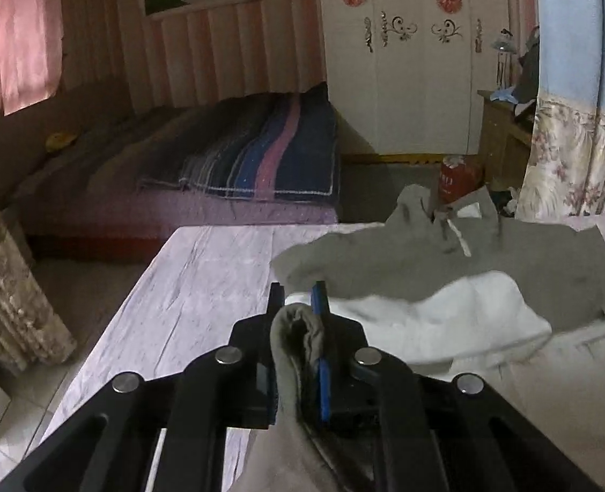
Q: How much distance lies between the point at column 72, row 127 and the striped bed located at column 252, row 152, point to point? A rough figure will do. Answer 'NOT_FOUND' if you can't see it.
A: Approx. 7 feet
Q: Say which is more distant from the camera: the pink bedsheet located at column 199, row 276 or the point at column 121, row 208. Answer 'NOT_FOUND' if you can't see it.
A: The point at column 121, row 208
Q: Find the white wardrobe and give the pixel. Answer 'NOT_FOUND' if you can't see it.
A: column 408, row 45
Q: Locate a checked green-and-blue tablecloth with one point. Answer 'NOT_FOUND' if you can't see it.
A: NOT_FOUND
Q: please estimate depth for the point at column 123, row 145
A rough figure will do.
A: Approx. 6 feet
Q: Distance of the point at column 403, row 158 from the lens? A rough figure will do.
A: Approx. 9 feet
